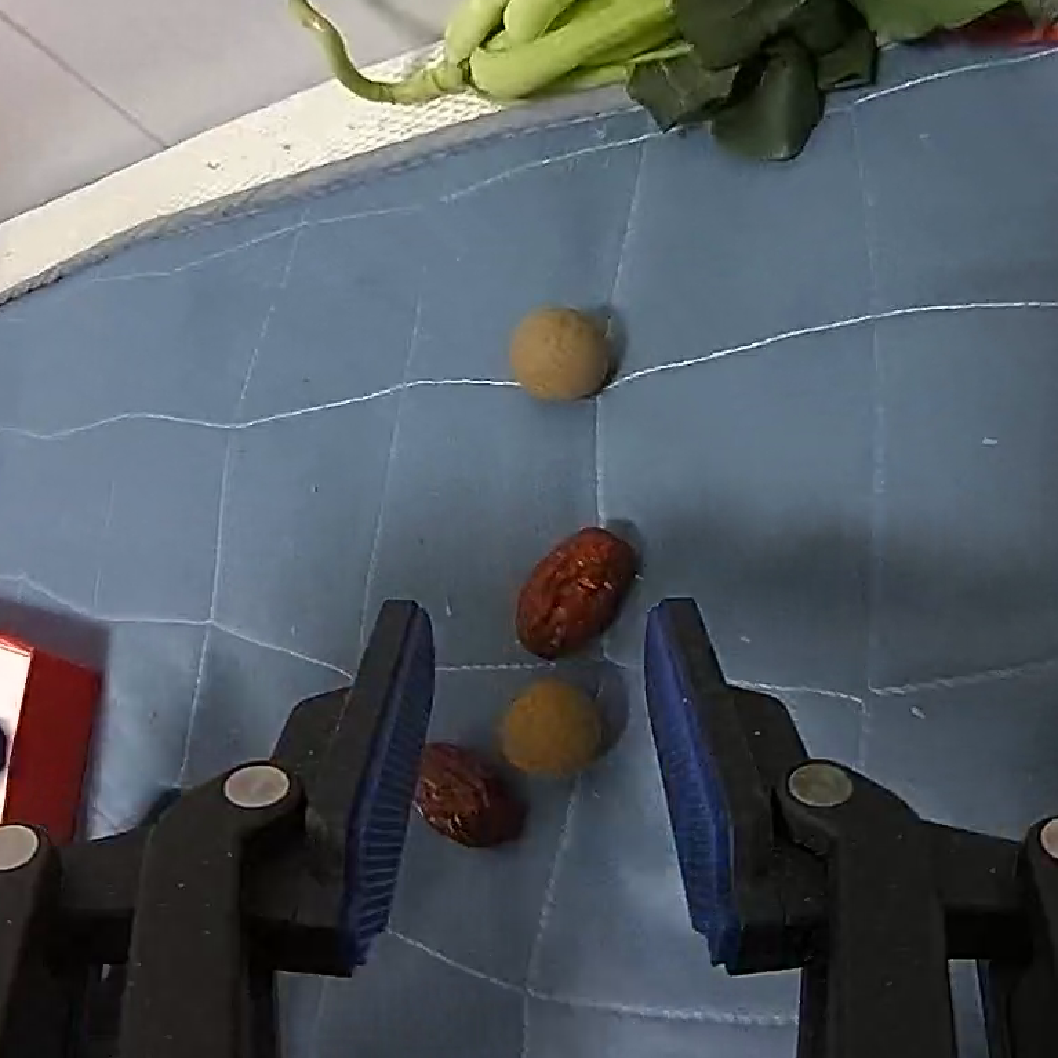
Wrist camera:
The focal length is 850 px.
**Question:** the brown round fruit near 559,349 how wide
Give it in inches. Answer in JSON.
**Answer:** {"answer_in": 0.9}

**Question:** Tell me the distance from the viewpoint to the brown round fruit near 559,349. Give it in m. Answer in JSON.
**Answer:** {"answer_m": 0.196}

